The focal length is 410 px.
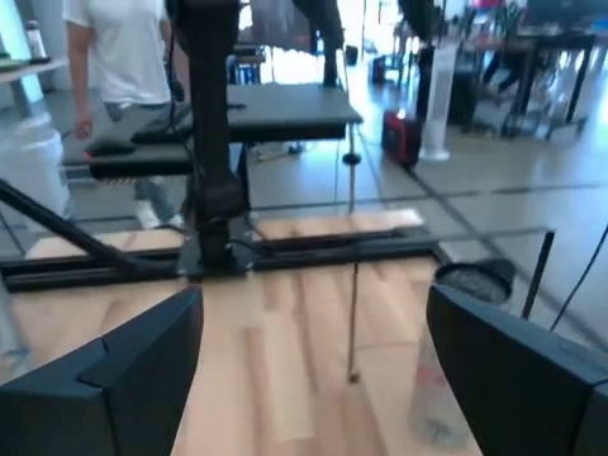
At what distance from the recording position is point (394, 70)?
5.212 meters

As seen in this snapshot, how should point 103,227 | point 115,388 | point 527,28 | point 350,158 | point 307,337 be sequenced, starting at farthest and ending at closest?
point 527,28, point 103,227, point 350,158, point 307,337, point 115,388

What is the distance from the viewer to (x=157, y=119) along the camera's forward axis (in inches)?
50.53

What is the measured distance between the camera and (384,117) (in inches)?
148.52

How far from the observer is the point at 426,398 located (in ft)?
1.148

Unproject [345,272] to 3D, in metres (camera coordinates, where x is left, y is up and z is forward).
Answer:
(-0.065, -0.073, 0.675)

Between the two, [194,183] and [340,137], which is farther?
[340,137]

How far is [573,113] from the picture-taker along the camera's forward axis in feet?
14.834

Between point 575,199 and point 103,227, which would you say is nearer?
point 103,227

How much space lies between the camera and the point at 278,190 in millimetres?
3170

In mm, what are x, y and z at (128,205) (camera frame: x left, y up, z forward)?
(1205, 152, 2754)

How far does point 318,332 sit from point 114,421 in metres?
0.506

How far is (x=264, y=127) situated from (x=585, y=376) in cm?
101.2

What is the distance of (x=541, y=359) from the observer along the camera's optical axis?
0.069 metres

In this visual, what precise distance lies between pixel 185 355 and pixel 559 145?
15.434 ft

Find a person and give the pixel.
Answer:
[127,76]

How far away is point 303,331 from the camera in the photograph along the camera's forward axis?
0.554 metres

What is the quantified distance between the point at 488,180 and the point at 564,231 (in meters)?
0.849
